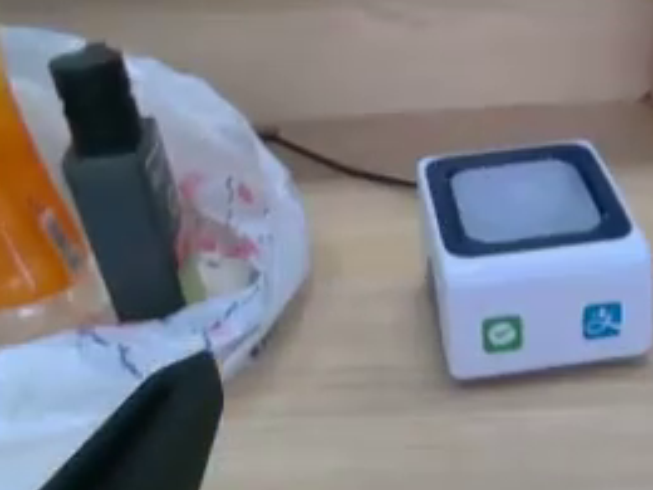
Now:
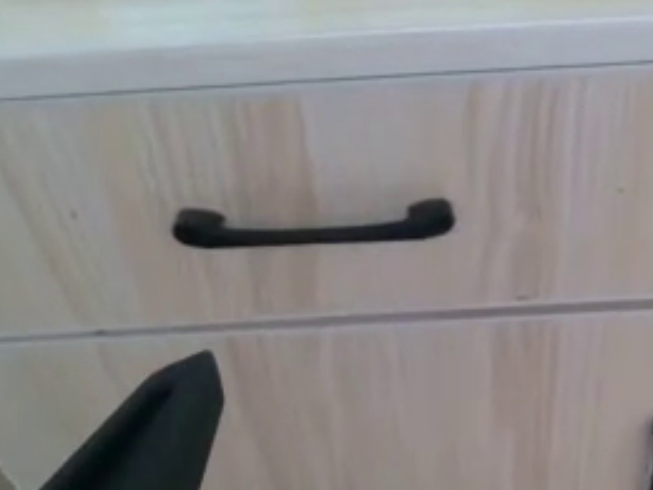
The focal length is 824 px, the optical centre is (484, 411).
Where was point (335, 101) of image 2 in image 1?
out of view
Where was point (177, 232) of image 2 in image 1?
out of view
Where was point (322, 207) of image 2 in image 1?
out of view
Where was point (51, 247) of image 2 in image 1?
out of view
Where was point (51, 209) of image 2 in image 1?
out of view
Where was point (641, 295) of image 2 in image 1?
out of view
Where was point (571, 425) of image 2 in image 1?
out of view
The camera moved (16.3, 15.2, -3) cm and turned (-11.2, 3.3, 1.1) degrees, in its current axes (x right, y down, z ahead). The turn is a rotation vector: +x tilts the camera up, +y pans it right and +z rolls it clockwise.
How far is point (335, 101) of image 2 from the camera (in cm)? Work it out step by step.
Match in image 1: out of view, so can't triangulate
Depth ≈ 35.2 cm
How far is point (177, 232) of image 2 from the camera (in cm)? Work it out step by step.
Match in image 1: out of view, so can't triangulate
Depth ≈ 38.7 cm
